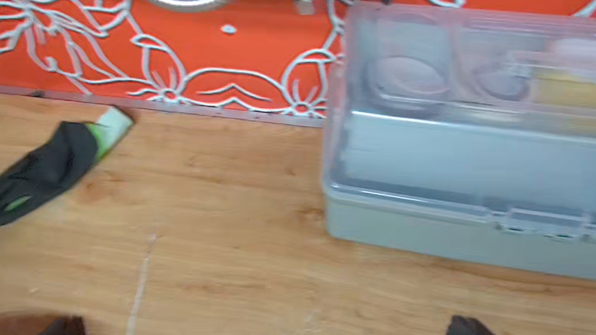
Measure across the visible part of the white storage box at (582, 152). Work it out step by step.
Real span ~ 27.5 cm
Opposite edges: (571, 275), (595, 20)
Span in pixels = sqrt((595 - 571)**2 + (275 - 20)**2) = 256 px
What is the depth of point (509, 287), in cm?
45.6
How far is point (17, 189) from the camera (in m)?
0.534
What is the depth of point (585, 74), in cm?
39.4
